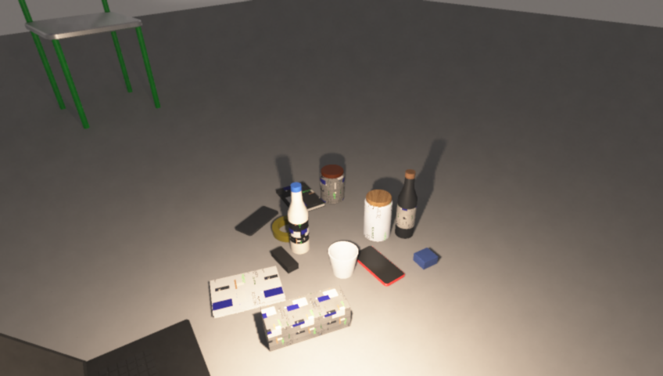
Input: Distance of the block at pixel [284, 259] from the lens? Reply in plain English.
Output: The estimated depth of the block at pixel [284, 259] from the camera is 1198 mm.
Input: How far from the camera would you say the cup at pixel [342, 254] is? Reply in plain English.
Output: The distance from the camera to the cup at pixel [342, 254] is 1192 mm.
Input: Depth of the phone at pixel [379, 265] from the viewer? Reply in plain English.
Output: The depth at the phone at pixel [379, 265] is 1190 mm.
